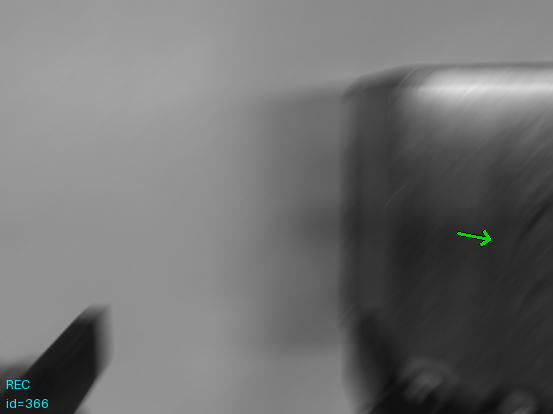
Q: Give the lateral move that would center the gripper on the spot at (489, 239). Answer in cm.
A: About 24.0 cm right.
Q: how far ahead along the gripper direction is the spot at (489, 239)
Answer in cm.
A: 24.3 cm.
